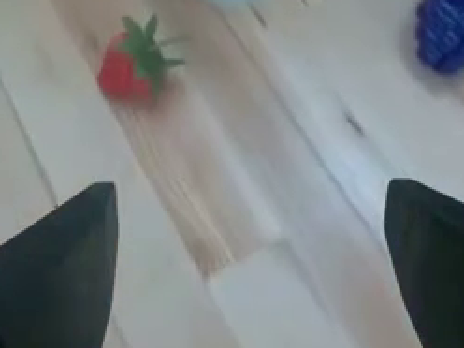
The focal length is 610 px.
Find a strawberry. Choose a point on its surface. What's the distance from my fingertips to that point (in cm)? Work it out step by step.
Where the fingertips would meet: pixel (254, 201), depth ≈ 10.9 cm
Strawberry: pixel (137, 66), depth ≈ 29.5 cm
Forward = object depth − fingertip depth = 29.5 − 10.9 = 18.6 cm
Right of the fingertips ≈ -3.9 cm
Down from the fingertips ≈ -3.4 cm
Distance = √(forward² + right² + down²) = √(18.6² + (-3.9)² + (-3.4)²) = 19.3 cm
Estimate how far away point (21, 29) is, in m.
0.340
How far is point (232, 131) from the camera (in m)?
0.308
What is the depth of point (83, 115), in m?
0.317
